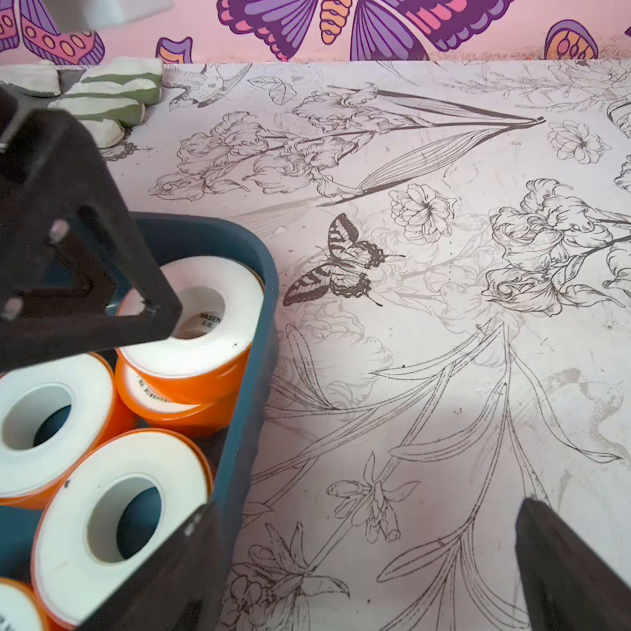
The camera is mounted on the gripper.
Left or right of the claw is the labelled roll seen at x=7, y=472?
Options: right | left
left

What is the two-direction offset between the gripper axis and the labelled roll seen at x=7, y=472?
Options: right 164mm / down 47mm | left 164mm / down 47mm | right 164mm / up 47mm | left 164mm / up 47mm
left 164mm / down 47mm

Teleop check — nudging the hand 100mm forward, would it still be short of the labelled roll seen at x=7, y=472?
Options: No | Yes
No

